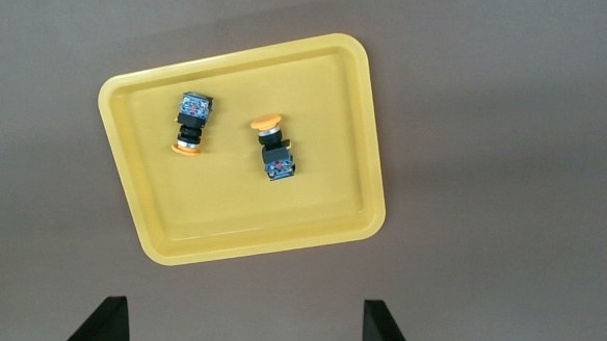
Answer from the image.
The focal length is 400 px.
### The yellow tray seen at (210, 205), left of the hand or right of it?
left

### if the hand moves 16 centimetres straight ahead, does it still fall short of the yellow tray
Reply YES or NO.
YES

